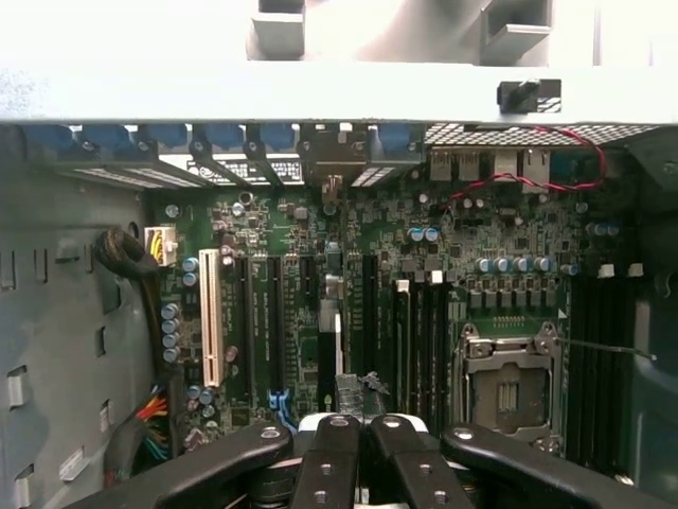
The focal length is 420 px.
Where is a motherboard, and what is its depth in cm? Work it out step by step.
Location: (436, 296)
Edge pixels: (162, 291), (569, 301)
Apparent size = √((569 − 162)² + (301 − 291)²) = 407 px
Real size ≈ 27.4 cm
Distance from the camera = focal length × real size / apparent size = 420 × 27.4 / 407 = 28.3 cm
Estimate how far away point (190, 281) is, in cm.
26.3
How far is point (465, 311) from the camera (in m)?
0.281
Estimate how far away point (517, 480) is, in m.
0.088
